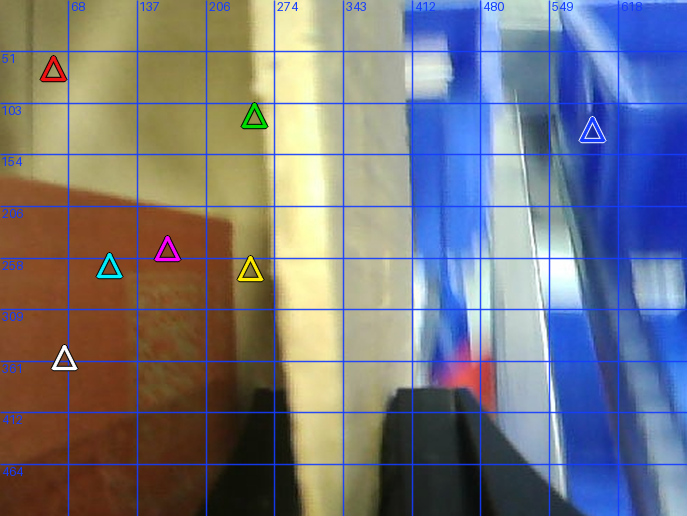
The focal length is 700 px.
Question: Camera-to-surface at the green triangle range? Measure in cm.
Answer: approx. 24.3 centimetres

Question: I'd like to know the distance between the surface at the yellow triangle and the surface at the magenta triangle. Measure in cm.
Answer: approx. 6.3 centimetres

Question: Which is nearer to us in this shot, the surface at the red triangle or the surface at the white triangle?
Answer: the surface at the white triangle

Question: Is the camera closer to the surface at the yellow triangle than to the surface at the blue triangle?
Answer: yep

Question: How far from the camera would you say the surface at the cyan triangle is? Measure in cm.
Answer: approx. 13.4 centimetres

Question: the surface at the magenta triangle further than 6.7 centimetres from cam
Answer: yep

